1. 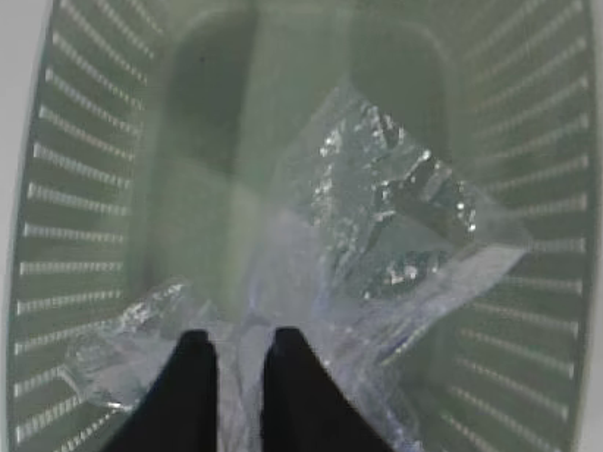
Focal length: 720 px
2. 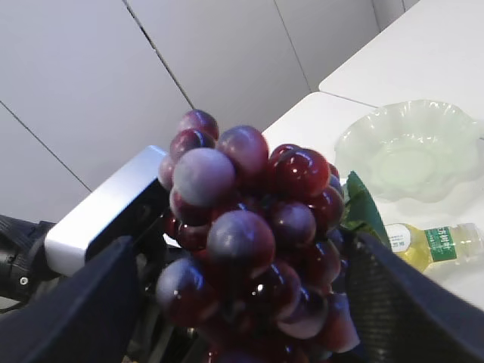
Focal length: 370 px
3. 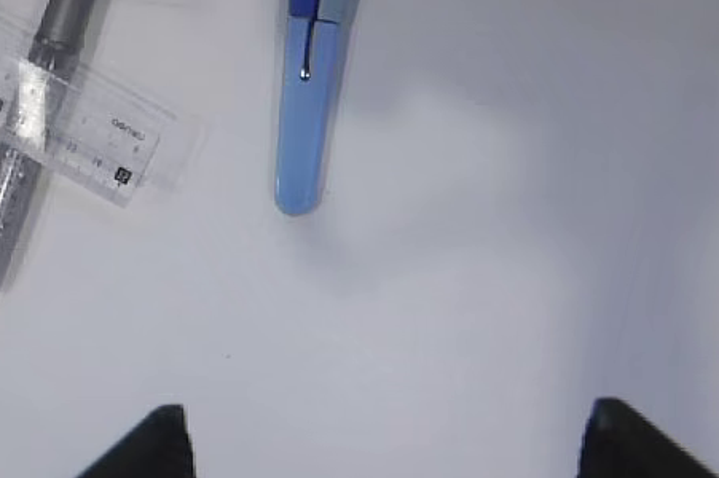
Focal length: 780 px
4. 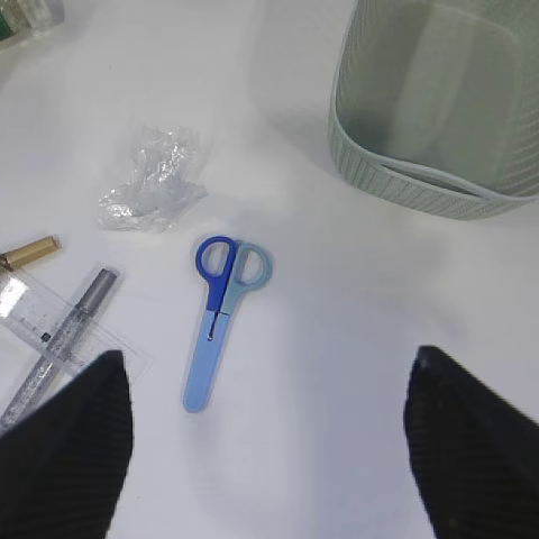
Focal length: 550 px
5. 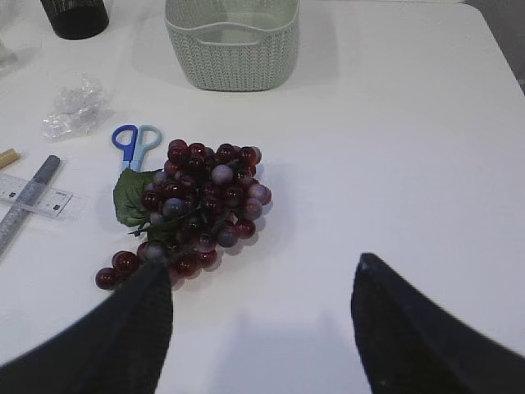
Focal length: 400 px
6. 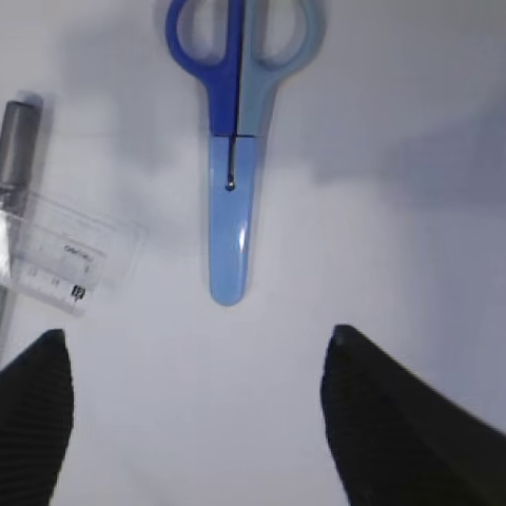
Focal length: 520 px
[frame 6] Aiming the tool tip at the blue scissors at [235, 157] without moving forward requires 1.7 centimeters to the right and 1.9 centimeters up.
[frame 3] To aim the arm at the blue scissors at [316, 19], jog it 1.9 centimeters to the left and 3.7 centimeters up.
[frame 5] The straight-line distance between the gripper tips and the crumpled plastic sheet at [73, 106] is 44.5 centimeters.
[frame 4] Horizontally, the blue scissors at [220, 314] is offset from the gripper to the left.
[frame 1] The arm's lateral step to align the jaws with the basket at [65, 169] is 5.4 centimeters to the left.
